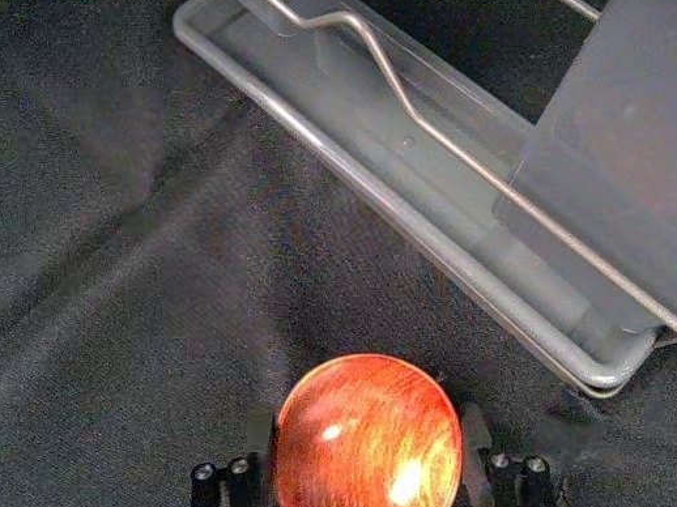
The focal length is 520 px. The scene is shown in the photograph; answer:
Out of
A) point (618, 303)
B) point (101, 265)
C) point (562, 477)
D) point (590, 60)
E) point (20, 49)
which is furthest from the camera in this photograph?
point (20, 49)

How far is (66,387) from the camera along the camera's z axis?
19.3 cm

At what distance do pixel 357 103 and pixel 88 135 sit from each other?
0.122 m

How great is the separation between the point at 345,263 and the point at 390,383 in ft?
0.204

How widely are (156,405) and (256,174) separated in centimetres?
10.1

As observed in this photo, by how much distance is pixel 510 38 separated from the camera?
0.789ft

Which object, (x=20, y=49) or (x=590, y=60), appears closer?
(x=590, y=60)

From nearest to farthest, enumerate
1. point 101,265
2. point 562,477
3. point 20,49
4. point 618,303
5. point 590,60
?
point 590,60 → point 618,303 → point 562,477 → point 101,265 → point 20,49

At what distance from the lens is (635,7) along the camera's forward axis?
0.084 m

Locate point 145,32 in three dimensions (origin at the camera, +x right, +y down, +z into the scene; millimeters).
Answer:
(-94, -109, 245)

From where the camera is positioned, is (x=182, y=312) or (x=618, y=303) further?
(x=182, y=312)

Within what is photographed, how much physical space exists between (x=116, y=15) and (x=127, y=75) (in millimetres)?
38

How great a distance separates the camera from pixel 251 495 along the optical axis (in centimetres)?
12.6

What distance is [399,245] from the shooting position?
211 millimetres

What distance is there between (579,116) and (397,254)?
0.106 meters

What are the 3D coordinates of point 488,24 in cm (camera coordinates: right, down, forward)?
(7.2, -11.0, 24.3)

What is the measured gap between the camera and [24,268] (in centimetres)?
20.8

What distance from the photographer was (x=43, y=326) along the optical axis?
200 mm

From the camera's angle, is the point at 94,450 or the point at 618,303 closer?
the point at 618,303

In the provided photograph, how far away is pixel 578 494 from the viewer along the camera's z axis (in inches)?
7.17

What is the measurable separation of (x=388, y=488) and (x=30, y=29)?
0.858ft

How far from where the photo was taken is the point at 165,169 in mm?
223

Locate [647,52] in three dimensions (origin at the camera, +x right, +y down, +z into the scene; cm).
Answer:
(5.3, -3.5, 8.7)
